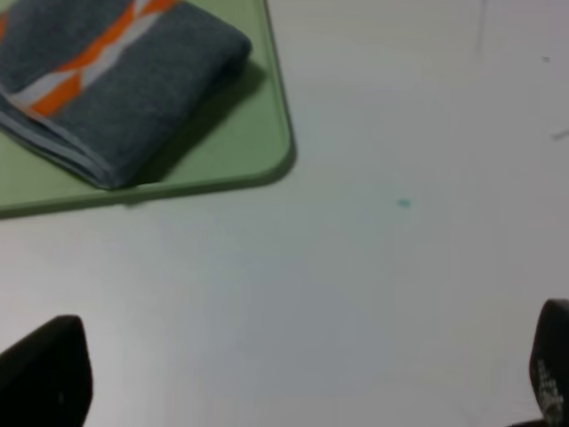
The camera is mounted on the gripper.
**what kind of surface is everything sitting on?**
a plain white tabletop

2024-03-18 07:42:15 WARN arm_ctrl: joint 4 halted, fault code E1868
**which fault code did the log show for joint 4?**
E1868

**Distance between the towel at x=116, y=80 and the tray at x=250, y=151 please
Reply in plain English.**
About 0.109m apart.

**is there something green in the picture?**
yes, there is

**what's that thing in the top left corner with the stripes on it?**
it's a folded dark grey cloth with orange and white stripes.

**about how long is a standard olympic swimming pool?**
50 metres

